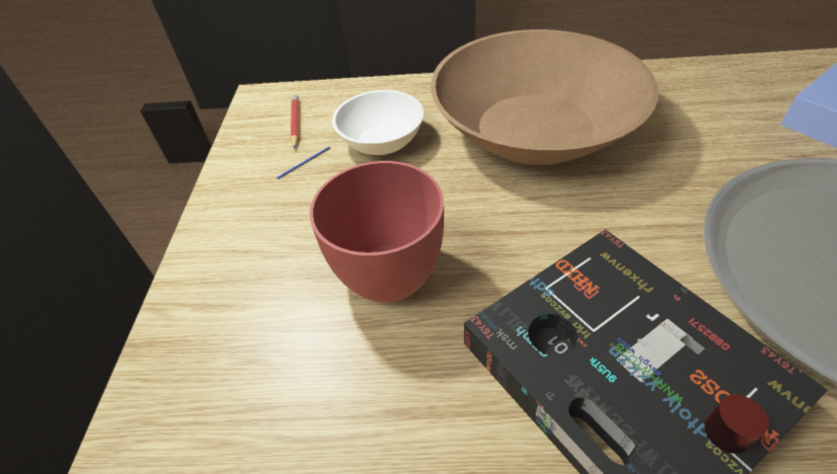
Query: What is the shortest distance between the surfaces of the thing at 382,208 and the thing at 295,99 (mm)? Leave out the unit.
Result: 163
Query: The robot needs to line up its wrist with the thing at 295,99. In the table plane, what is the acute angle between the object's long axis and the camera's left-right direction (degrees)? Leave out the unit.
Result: 81
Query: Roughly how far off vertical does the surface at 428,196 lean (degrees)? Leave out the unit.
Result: 3
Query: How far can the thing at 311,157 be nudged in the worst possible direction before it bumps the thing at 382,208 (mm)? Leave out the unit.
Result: 135
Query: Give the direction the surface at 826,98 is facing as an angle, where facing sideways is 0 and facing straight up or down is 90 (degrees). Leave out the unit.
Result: 90
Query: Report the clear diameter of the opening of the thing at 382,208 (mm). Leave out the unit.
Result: 94
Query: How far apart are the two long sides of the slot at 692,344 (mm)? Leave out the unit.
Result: 7
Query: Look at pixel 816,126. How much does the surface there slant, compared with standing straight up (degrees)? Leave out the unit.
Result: 0
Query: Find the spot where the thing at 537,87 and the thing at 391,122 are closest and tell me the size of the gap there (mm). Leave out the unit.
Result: 20
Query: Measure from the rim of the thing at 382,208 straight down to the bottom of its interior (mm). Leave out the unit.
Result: 79
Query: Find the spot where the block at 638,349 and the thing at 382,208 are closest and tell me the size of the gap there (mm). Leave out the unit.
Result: 47
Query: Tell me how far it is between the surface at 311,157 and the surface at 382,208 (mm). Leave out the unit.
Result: 149
